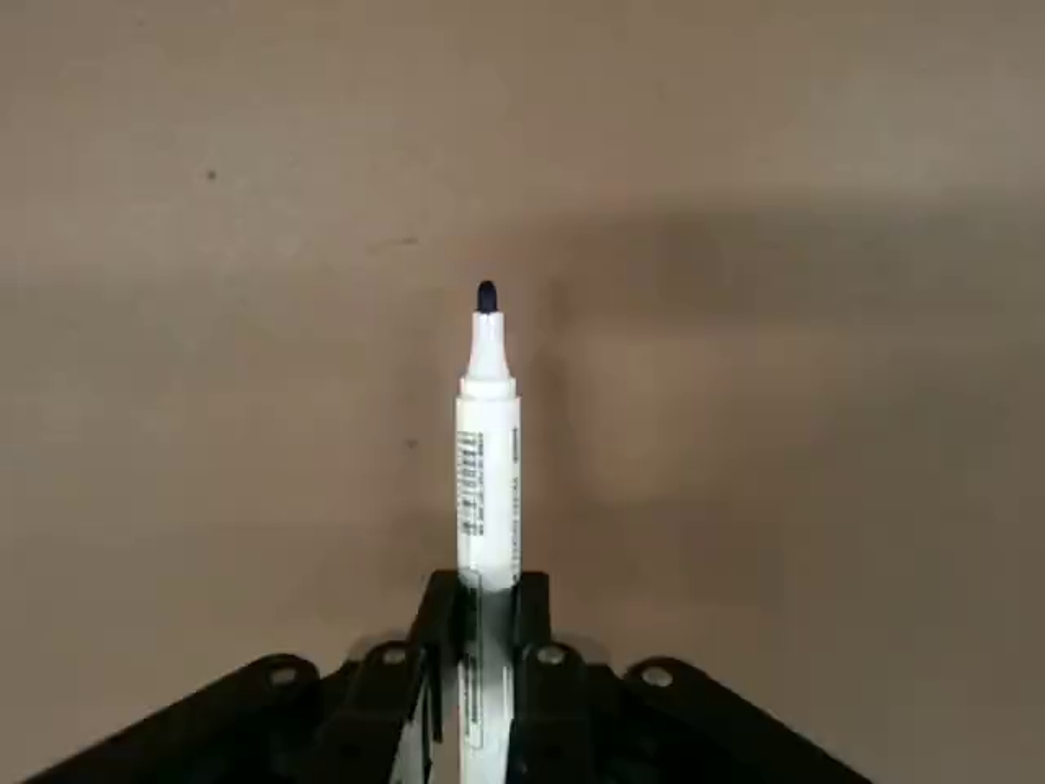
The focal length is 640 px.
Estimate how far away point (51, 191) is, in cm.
17.4
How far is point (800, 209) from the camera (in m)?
0.17
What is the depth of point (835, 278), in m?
0.17
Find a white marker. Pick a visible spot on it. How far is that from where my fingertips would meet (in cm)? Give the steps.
Where the fingertips would meet: at (491, 606), depth ~ 15.6 cm
White marker: at (487, 400), depth ~ 13.5 cm
Forward = object depth - fingertip depth = 13.5 - 15.6 = -2.1 cm
Right of the fingertips ~ 0.0 cm
Down from the fingertips ~ -5.1 cm
Total distance = sqrt(forward**2 + right**2 + down**2) = sqrt((-2.1)**2 + 0.0**2 + (-5.1)**2) = 5.5 cm
